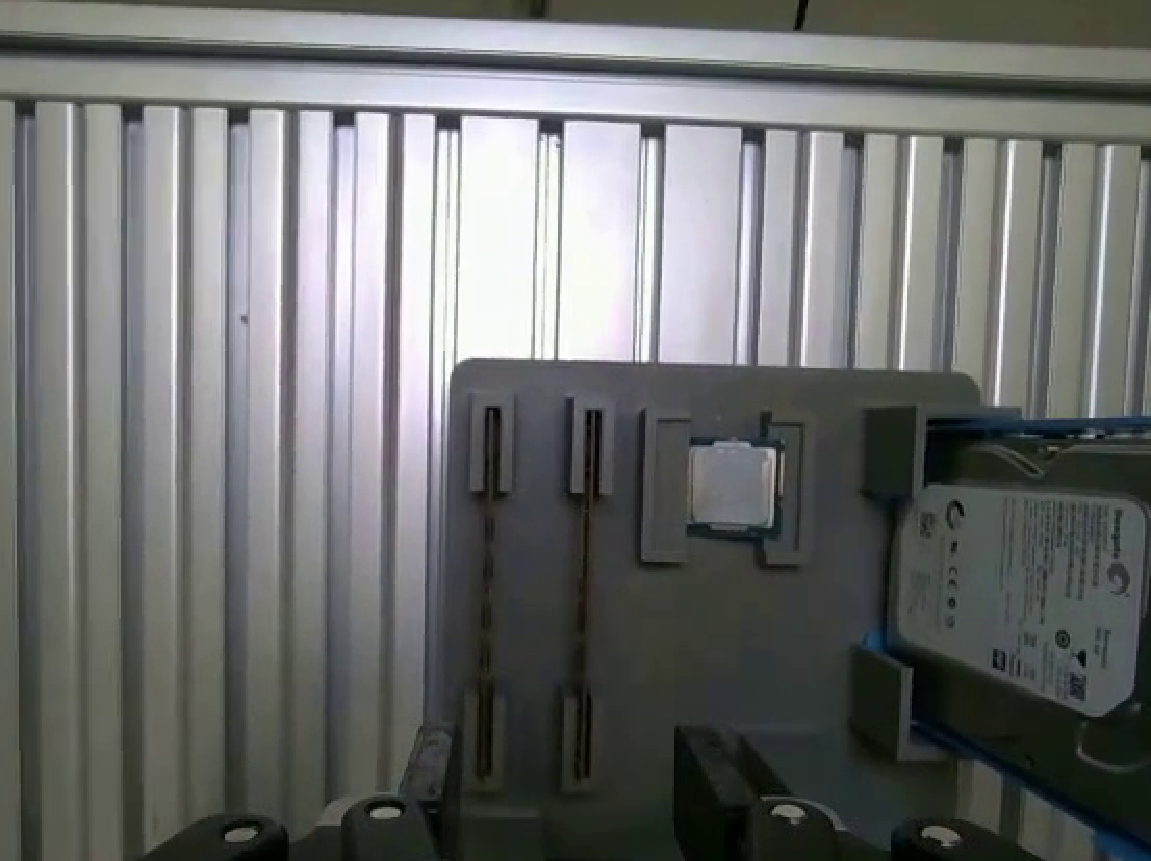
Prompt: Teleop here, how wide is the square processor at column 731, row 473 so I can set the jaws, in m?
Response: 0.033m

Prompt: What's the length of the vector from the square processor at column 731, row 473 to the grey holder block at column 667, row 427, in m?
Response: 0.030m

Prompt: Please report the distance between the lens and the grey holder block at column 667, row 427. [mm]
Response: 305mm

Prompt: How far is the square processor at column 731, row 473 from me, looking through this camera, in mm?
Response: 306mm

